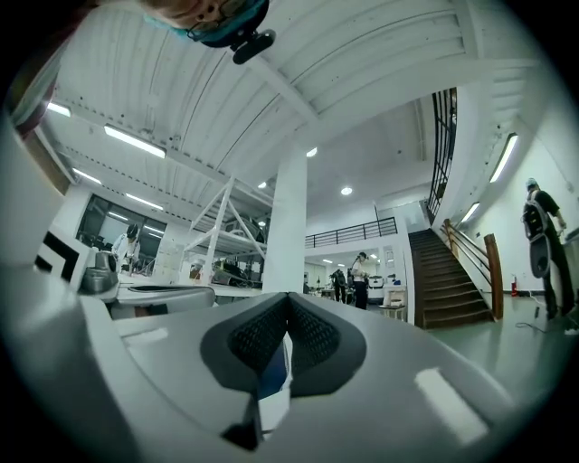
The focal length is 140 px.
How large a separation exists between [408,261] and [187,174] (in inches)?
174.65

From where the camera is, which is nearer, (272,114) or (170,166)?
(272,114)

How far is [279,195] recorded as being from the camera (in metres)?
1.273

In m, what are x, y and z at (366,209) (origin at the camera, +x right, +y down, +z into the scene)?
(3.559, -0.795, 5.837)

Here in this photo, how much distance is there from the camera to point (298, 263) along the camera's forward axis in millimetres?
1064

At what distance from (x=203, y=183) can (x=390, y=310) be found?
169.26 inches

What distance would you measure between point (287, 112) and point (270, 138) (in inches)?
17.40

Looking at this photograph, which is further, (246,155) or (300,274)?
(246,155)

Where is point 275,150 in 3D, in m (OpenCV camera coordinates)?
(-0.210, -1.095, 1.819)

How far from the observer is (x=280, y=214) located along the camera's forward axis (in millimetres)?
1168

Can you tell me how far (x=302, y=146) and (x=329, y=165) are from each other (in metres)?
4.217

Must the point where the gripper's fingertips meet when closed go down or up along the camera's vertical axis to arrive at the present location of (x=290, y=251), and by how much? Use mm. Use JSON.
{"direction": "down", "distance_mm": 144}

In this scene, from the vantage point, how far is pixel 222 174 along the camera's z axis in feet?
7.716

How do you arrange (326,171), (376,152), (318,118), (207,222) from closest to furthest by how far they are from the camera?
(318,118), (207,222), (376,152), (326,171)

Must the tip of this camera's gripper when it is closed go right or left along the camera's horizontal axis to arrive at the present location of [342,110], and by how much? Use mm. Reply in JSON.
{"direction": "right", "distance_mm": 557}

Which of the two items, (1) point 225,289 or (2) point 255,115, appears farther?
(2) point 255,115

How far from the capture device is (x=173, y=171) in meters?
2.233

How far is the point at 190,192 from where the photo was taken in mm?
2951

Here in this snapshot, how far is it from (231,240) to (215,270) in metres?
0.379

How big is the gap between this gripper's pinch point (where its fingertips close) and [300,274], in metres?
1.005

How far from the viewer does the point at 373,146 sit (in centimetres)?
407.5

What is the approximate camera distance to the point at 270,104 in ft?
4.085

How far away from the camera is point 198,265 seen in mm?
1591

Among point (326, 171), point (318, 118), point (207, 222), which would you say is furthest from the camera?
point (326, 171)

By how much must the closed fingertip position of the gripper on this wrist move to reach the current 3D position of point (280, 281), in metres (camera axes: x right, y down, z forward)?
(-0.065, 0.340, 0.824)

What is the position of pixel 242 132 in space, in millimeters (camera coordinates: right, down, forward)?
(-654, -1282, 1593)

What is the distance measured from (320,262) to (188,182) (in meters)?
6.392
